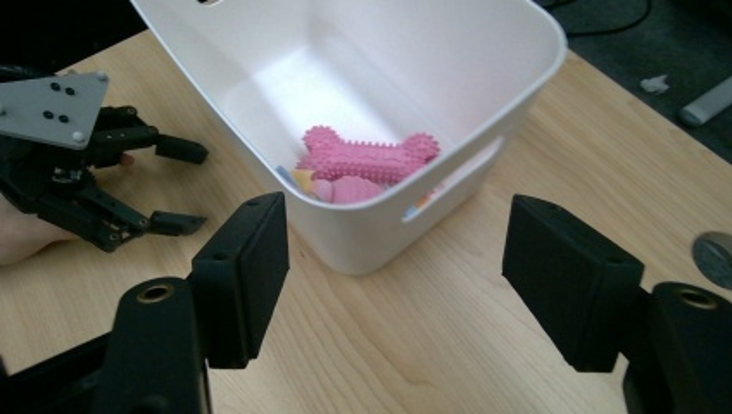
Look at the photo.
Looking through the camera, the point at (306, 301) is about 29.2cm away.
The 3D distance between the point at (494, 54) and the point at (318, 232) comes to 16.9cm.
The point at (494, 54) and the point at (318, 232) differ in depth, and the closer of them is the point at (318, 232).
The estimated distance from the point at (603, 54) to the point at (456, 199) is 135.6cm.
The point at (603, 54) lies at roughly 127.7cm from the camera.
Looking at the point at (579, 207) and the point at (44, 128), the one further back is the point at (579, 207).
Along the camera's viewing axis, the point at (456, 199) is 27.7cm out.
